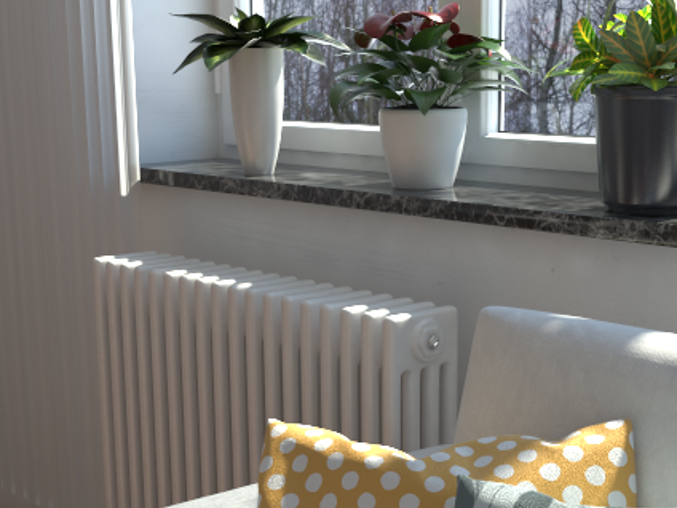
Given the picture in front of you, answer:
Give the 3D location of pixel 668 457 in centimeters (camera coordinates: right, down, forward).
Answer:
(37, 23, 156)

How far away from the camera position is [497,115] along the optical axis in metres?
2.56

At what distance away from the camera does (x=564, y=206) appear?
216 cm

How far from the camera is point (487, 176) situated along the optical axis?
101 inches

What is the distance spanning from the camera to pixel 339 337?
225 centimetres

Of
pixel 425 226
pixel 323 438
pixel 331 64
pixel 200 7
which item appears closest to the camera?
pixel 323 438

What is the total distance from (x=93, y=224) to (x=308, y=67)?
561 mm

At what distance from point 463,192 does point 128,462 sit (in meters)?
0.90

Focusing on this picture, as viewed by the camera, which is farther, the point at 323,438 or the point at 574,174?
the point at 574,174

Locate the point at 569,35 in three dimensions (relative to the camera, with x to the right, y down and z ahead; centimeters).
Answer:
(39, -36, 242)

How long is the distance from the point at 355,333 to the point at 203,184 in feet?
2.27

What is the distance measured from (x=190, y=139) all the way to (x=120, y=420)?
0.68 metres

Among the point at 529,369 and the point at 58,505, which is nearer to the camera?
the point at 529,369

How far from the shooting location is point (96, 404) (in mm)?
3103

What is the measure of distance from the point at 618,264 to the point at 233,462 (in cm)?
80

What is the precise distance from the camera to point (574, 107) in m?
2.43

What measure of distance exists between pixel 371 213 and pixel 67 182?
0.89 meters

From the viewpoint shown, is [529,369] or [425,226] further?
[425,226]

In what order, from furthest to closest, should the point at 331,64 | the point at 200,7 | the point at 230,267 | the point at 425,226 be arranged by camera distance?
1. the point at 200,7
2. the point at 331,64
3. the point at 230,267
4. the point at 425,226

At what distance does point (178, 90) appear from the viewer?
3080 millimetres

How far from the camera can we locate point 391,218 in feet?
7.95

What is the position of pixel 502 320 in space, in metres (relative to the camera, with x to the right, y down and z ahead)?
(0.21, 0.09, 1.82)

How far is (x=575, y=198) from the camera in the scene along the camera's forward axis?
2.27m
